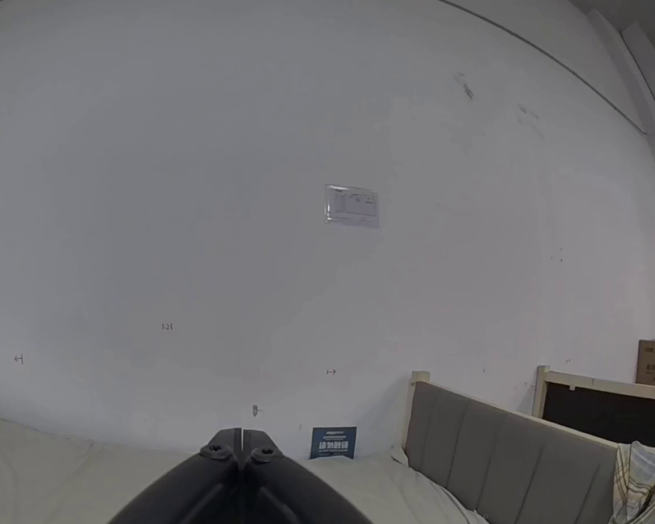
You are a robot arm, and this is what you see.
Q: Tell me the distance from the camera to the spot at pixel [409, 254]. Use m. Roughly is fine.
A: 1.3
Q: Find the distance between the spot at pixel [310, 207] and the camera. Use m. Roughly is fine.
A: 1.3
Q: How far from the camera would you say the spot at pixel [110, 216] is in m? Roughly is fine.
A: 1.0
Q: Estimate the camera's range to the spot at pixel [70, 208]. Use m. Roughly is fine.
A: 1.0
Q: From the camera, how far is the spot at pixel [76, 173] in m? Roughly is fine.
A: 1.0
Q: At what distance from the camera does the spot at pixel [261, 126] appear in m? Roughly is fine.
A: 1.3
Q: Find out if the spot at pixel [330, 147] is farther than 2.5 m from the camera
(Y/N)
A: N.
